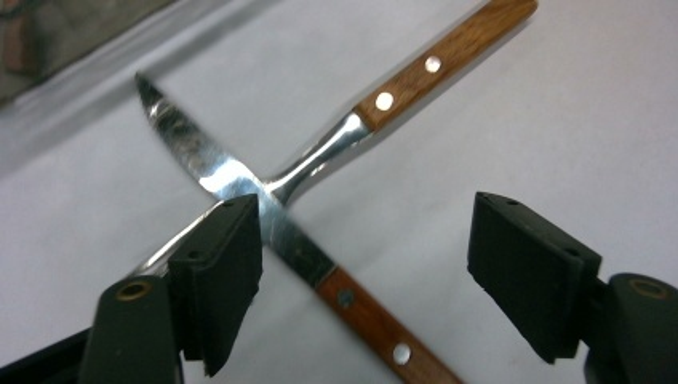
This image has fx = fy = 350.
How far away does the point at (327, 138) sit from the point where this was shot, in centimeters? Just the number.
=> 14.0
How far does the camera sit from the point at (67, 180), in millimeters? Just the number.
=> 131
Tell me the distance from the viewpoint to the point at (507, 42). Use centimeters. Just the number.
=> 15.6
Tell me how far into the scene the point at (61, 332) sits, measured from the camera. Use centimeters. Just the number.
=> 12.0
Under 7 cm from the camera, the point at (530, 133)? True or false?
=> False
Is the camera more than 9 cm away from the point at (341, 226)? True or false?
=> True
